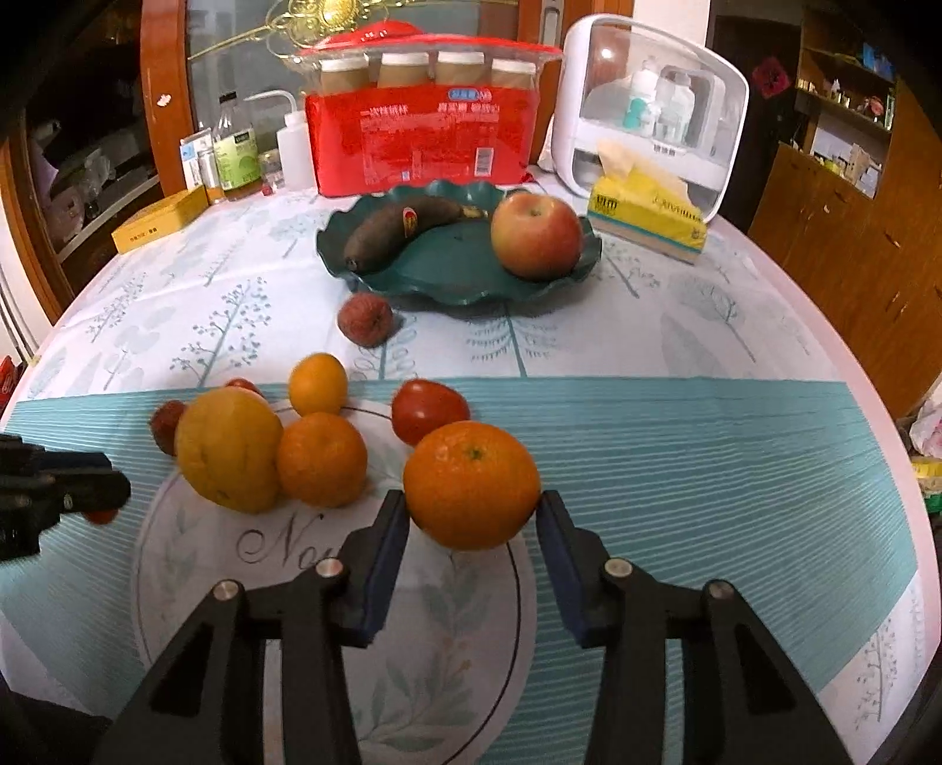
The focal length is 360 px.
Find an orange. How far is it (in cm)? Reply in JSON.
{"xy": [469, 476], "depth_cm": 10.3}
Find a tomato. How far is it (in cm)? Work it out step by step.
Pixel: (423, 405)
Edges: (392, 422), (456, 391)
Apparent size = √((456 - 392)² + (422 - 391)²) = 71 px
Actual size ≈ 3.2 cm
Depth = focal length × actual size / apparent size = 360 × 3.2 / 71 = 16.2 cm
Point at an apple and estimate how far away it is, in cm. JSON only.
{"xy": [534, 229], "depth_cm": 22.3}
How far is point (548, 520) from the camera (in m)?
0.100
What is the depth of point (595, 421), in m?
0.188
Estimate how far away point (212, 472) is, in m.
0.111
